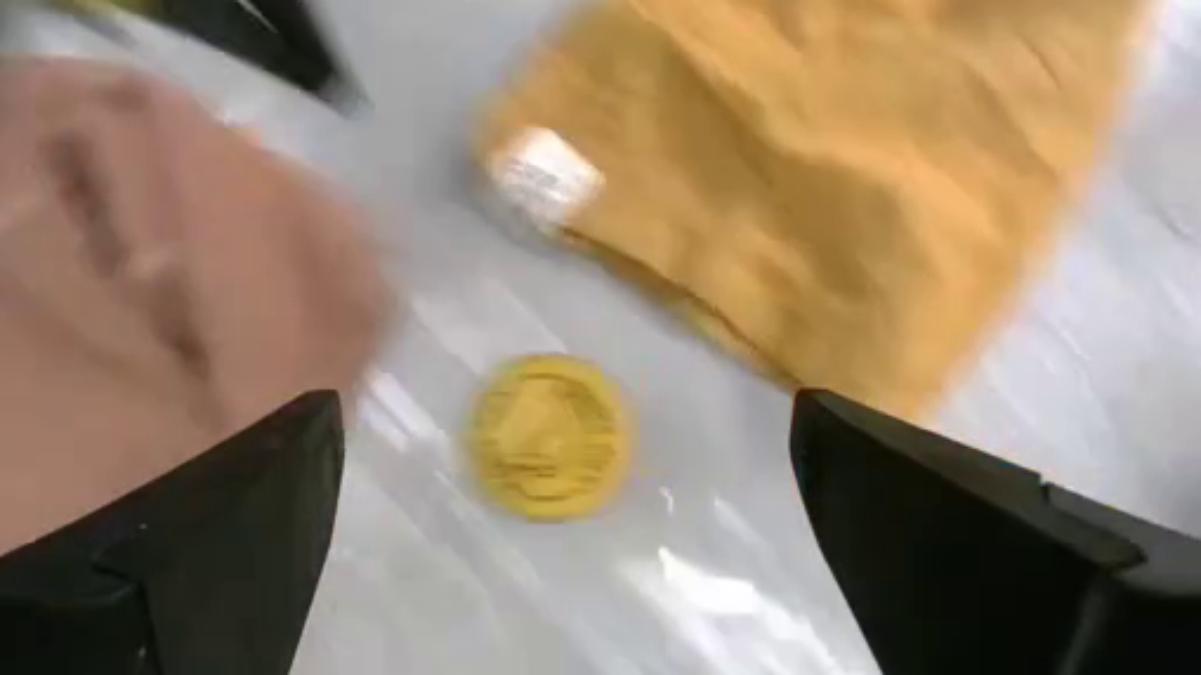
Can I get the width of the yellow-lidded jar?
Around 7.0 cm.
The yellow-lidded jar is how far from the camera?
Around 32.8 cm.
